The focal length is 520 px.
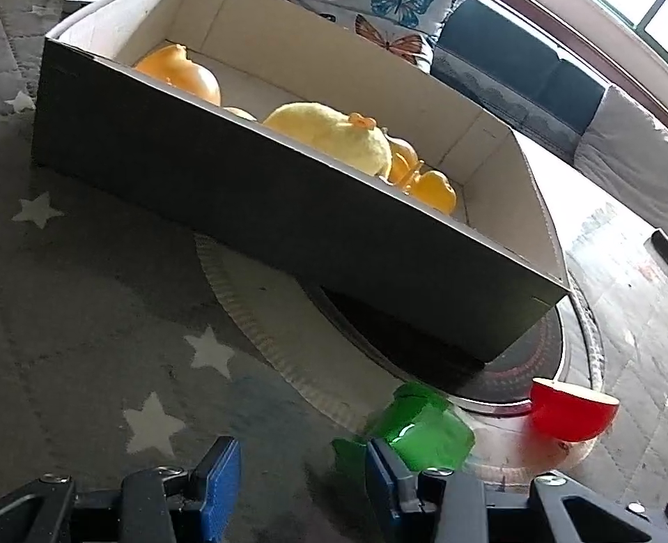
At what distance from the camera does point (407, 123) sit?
389mm

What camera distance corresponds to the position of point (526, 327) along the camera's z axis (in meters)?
0.264

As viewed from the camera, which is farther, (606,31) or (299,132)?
(606,31)

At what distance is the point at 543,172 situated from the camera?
0.574 metres

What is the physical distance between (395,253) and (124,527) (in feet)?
0.607

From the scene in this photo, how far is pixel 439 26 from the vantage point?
152.3cm

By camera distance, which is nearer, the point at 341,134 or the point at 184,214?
the point at 184,214

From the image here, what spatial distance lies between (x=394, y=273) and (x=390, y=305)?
0.023 metres

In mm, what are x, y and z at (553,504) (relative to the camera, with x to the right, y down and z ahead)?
(41, 41, 82)

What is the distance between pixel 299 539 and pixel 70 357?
10.9 cm

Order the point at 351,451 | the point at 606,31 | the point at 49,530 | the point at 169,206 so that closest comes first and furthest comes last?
1. the point at 49,530
2. the point at 351,451
3. the point at 169,206
4. the point at 606,31

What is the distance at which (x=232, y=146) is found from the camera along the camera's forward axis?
0.209m

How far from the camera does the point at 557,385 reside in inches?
10.47

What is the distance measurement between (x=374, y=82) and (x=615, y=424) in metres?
0.300

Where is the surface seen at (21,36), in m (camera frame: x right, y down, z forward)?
(-0.226, -0.181, 0.305)

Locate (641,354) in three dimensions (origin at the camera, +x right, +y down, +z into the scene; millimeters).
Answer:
(275, 66, 398)

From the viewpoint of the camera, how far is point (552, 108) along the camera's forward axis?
183.2 centimetres

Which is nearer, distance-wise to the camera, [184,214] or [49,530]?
[49,530]

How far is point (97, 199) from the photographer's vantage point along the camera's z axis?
9.15 inches

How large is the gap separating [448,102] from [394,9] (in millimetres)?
1290

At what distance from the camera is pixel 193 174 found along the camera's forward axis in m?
0.221

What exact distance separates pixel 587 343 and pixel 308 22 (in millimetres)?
315

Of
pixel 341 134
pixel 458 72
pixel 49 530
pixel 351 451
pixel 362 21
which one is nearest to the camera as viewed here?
pixel 49 530
